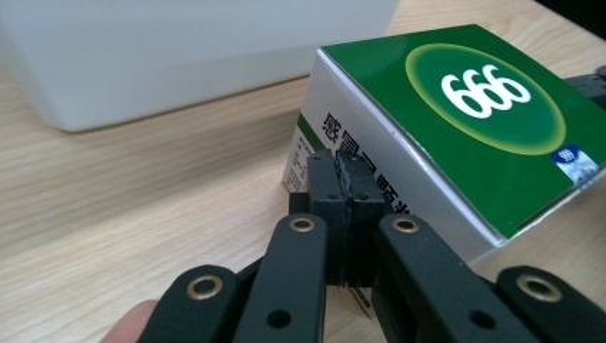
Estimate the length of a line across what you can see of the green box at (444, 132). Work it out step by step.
Actual size ≈ 8.7 cm
Edge pixels: (310, 79), (583, 188)
Size in pixels = √((583 - 310)² + (188 - 79)²) = 294 px
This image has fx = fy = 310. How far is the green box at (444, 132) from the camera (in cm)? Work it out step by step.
Depth = focal length × actual size / size in pixels = 310 × 8.7 / 294 = 9.2 cm
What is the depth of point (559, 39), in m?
0.36
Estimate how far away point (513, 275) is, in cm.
5.7
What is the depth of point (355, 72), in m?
0.10
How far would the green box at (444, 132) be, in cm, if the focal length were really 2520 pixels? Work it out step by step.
Depth = focal length × actual size / size in pixels = 2520 × 8.7 / 294 = 74.6 cm
